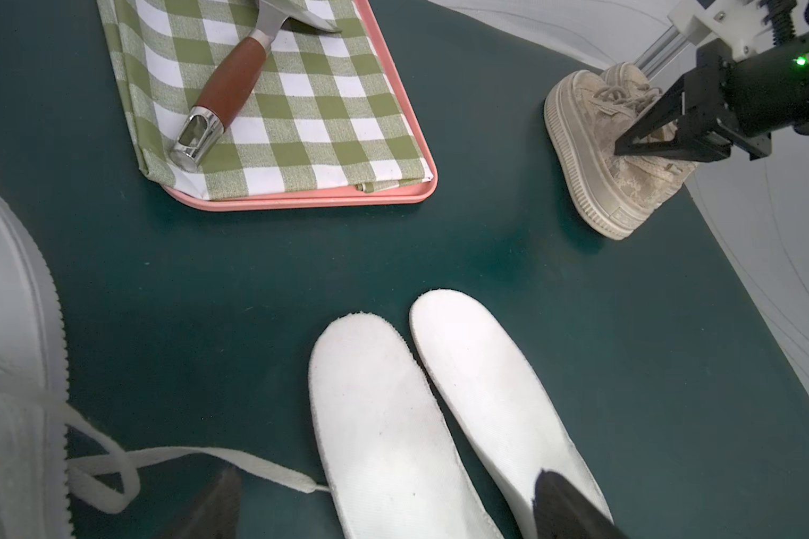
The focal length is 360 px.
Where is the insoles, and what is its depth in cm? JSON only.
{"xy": [381, 452], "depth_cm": 19.7}
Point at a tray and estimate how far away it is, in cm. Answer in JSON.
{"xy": [303, 202], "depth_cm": 24.8}
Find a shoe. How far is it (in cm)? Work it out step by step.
Location: (591, 171)
Endpoints: (577, 71), (651, 214)
Size in the image = √((651 - 577)² + (214 - 71)²) = 161 px
True size ≈ 19.0 cm
Depth = focal length × true size / size in the image = 360 × 19.0 / 161 = 42.5 cm
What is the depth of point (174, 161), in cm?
21.6
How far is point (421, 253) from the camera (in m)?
0.287
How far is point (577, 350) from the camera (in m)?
0.318
